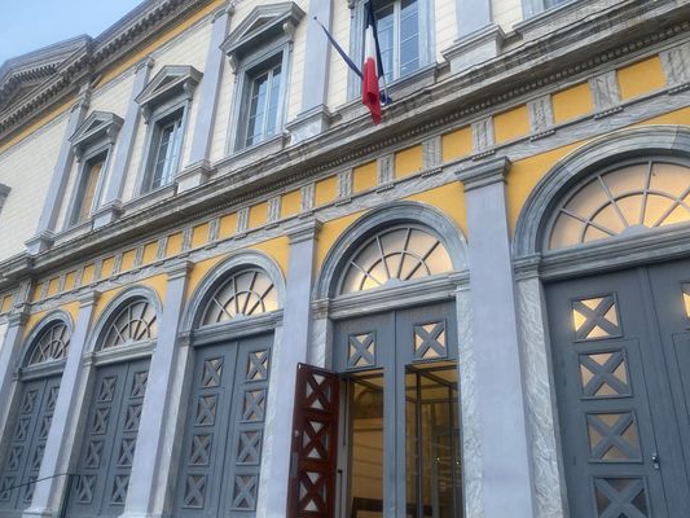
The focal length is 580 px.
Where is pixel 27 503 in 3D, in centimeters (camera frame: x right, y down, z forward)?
(-559, 430, 1018)

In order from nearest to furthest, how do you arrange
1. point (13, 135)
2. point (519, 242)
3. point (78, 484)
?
point (519, 242) → point (78, 484) → point (13, 135)

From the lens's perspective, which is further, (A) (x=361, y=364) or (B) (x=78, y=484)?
(B) (x=78, y=484)

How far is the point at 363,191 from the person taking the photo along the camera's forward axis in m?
7.63

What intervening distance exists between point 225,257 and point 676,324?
6135mm

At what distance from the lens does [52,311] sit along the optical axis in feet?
38.6

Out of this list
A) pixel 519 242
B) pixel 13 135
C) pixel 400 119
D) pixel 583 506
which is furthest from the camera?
pixel 13 135

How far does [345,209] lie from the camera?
777 centimetres

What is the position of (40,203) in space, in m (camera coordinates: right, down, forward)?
(-7.50, -1.36, 14.24)

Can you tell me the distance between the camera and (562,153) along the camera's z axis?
6.08 metres

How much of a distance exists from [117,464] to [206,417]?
6.68 ft

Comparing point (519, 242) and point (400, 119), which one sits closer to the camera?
point (519, 242)

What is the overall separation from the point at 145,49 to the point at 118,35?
1.00 m

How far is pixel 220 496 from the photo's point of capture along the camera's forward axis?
7549mm

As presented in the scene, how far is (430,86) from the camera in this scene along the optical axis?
23.6ft

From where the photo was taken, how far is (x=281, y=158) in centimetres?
845

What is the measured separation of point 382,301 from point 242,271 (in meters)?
2.74

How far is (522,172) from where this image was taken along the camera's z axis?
6.31 metres

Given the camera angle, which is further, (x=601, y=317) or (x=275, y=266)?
(x=275, y=266)

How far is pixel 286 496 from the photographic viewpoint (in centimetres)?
647

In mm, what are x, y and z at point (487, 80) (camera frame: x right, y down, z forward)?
(1617, -2022, 6657)

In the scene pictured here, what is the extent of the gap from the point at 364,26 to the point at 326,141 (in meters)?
2.27

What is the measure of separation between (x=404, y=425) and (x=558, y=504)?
6.00 feet
